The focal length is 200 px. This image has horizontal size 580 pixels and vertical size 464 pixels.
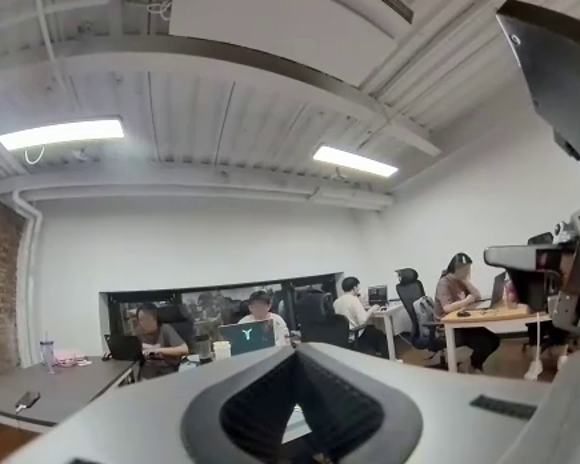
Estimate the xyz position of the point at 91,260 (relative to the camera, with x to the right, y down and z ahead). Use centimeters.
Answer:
(-222.2, 27.6, 165.9)

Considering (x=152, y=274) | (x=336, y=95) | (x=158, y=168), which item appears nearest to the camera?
(x=336, y=95)

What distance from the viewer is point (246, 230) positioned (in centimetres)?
264.1

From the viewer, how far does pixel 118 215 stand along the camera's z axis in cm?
194.6

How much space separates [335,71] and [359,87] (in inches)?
22.65

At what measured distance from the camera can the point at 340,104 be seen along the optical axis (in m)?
1.533

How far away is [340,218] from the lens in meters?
3.502

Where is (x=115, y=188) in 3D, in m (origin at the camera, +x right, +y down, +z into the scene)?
(-1.759, -0.479, 1.632)

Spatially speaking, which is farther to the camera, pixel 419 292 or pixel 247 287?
pixel 247 287

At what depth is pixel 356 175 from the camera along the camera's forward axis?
3122 mm

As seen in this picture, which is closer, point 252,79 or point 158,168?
point 252,79

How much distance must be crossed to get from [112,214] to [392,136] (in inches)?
141.21

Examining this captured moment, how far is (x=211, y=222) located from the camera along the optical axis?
8.078 ft

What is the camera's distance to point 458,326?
102.1 cm

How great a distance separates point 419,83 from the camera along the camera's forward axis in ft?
5.134

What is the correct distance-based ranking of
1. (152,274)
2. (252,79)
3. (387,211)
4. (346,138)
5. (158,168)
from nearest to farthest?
(252,79) < (158,168) < (152,274) < (346,138) < (387,211)

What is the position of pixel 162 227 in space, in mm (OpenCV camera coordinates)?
(-1534, -78, 2163)

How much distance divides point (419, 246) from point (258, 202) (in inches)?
97.94

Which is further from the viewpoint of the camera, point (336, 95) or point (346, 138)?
point (346, 138)

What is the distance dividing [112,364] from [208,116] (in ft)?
7.196

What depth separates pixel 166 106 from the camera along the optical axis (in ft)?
4.765

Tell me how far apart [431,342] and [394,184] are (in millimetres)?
2408

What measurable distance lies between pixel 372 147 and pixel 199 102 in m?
2.144
